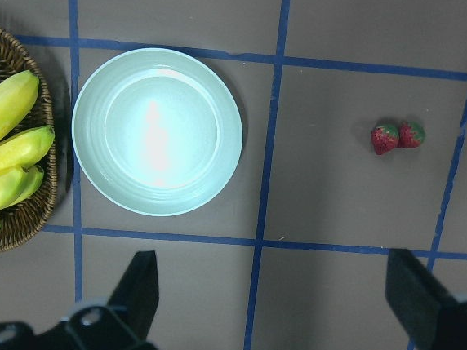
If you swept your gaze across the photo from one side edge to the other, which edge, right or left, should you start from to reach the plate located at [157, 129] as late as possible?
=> right
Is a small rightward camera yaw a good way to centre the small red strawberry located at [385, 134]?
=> yes
